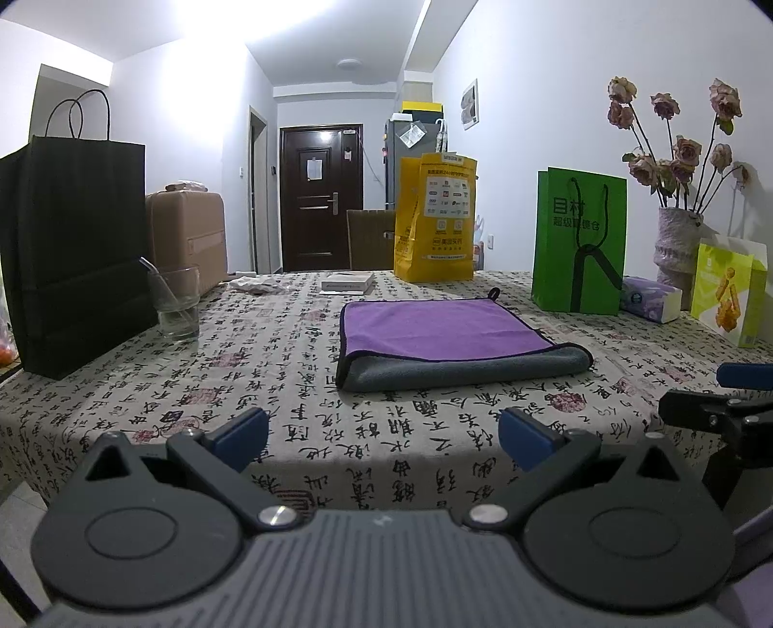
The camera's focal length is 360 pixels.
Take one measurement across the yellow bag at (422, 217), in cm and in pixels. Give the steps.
Real size ≈ 19.4 cm
Opposite edges: (395, 216), (474, 219)
Size in the image = √((474 − 395)² + (219 − 216)²) = 79 px
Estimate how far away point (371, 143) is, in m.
4.569
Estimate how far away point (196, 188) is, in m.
0.697
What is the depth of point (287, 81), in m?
3.868
